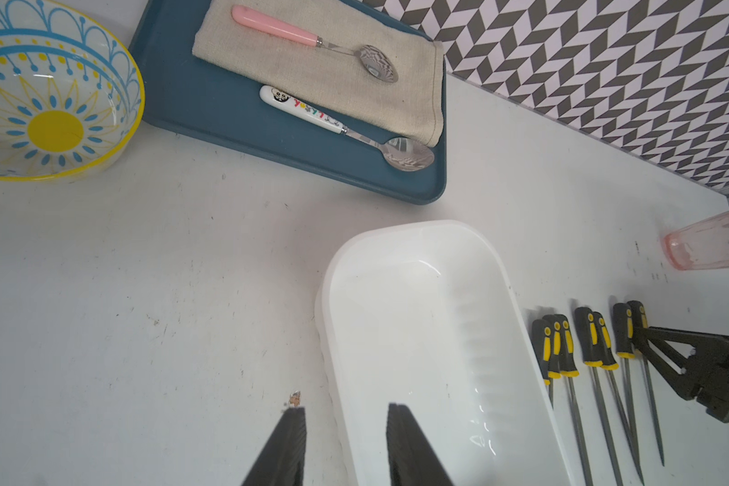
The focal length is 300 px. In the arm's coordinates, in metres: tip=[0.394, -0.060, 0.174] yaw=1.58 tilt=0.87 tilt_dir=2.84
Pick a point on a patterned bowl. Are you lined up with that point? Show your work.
Patterned bowl: pixel (8, 87)
Spot straight below the gripper: (253, 375)
Gap right in the image ≈ -0.199 m
Gap up in the image ≈ 0.193 m
Image right, in the arm's axes = (cos(yaw), sin(yaw)) = (cos(1.58), sin(1.58)) = (-0.009, 1.000)
Image up, in the arm's axes = (-sin(yaw), cos(yaw)) = (-1.000, -0.009)
Move = gap right × image right + gap up × image up = -0.199 × (-0.009, 1.000) + 0.193 × (-1.000, -0.009) = (-0.191, -0.201) m
Target = tip + move = (0.394, -0.060) + (-0.191, -0.201) = (0.203, -0.261) m
Distance to move = √((-0.191)² + (-0.201)²) = 0.277 m
Lined up (within 0.02 m)? 0.277 ≥ 0.02, so no
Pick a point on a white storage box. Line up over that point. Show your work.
White storage box: pixel (412, 327)
Spot straight below the gripper: (253, 375)
Gap right in the image ≈ 0.145 m
Gap up in the image ≈ 0.038 m
Image right, in the arm's axes = (cos(yaw), sin(yaw)) = (cos(1.58), sin(1.58)) = (-0.009, 1.000)
Image up, in the arm's axes = (-sin(yaw), cos(yaw)) = (-1.000, -0.009)
Move = gap right × image right + gap up × image up = 0.145 × (-0.009, 1.000) + 0.038 × (-1.000, -0.009) = (-0.039, 0.145) m
Target = tip + move = (0.394, -0.060) + (-0.039, 0.145) = (0.355, 0.085) m
Distance to move = √((-0.039)² + 0.145²) = 0.150 m
Lined up already (within 0.02 m)? 0.150 ≥ 0.02, so no
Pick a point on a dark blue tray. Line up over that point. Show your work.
Dark blue tray: pixel (201, 106)
Spot straight below the gripper: (253, 375)
Gap right in the image ≈ -0.066 m
Gap up in the image ≈ 0.221 m
Image right, in the arm's axes = (cos(yaw), sin(yaw)) = (cos(1.58), sin(1.58)) = (-0.009, 1.000)
Image up, in the arm's axes = (-sin(yaw), cos(yaw)) = (-1.000, -0.009)
Move = gap right × image right + gap up × image up = -0.066 × (-0.009, 1.000) + 0.221 × (-1.000, -0.009) = (-0.220, -0.068) m
Target = tip + move = (0.394, -0.060) + (-0.220, -0.068) = (0.174, -0.128) m
Distance to move = √((-0.220)² + (-0.068)²) = 0.230 m
Lined up already (within 0.02 m)? 0.230 ≥ 0.02, so no
